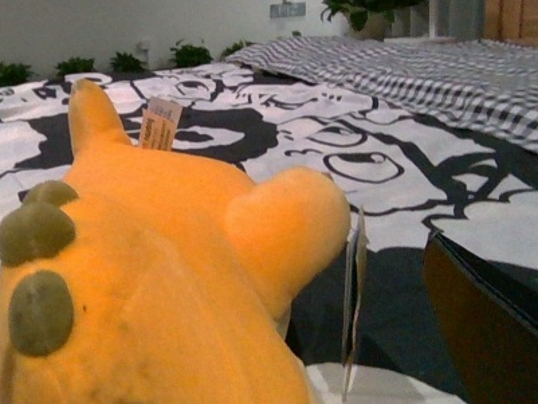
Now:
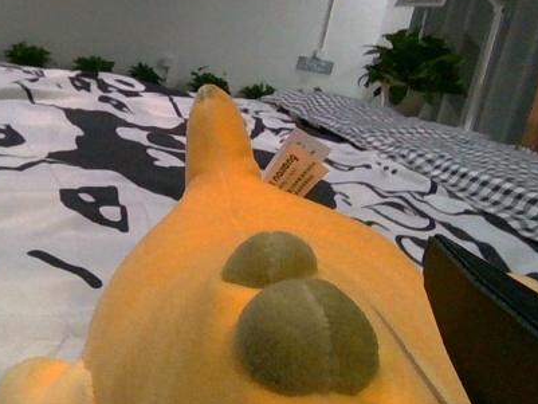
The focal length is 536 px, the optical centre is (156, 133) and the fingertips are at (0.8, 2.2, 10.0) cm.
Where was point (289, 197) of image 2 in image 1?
[139, 153]
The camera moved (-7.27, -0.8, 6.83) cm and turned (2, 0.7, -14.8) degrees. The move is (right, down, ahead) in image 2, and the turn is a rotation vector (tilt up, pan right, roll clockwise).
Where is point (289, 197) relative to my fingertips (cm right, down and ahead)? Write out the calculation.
Match in image 1: (139, 153)
Lens distortion: small
Without the rotation = (139, 153) rotated by (-2, -0.7, 14.8) degrees = (126, 166)
Disparity in x = 126 − 289 = -163 px
Pixels from centre = 126 − 156 = -30 px
Depth = (focal length × move right − pixels from centre × move ahead) ÷ disparity = (536 × (-7.27) − (-30) × 6.83) ÷ (-163) = (-3896.72 − (-204.9)) ÷ (-163) = -3691.82 ÷ (-163) = 22.6 cm
Right of the camera = (x − centre x) × depth ÷ focal length = (289 − 156) × 22.6 ÷ 536 = 5.6 cm
Down from the camera = (y − centre y) × depth ÷ focal length = (197 − 133) × 22.6 ÷ 536 = 2.7 cm
Offset = (right, down, depth) − fingertips = (5.6, 2.7, 22.6) − (0.8, 2.2, 10.0) = (4.8, 0.5, 12.6) cm
Between the fingers? no
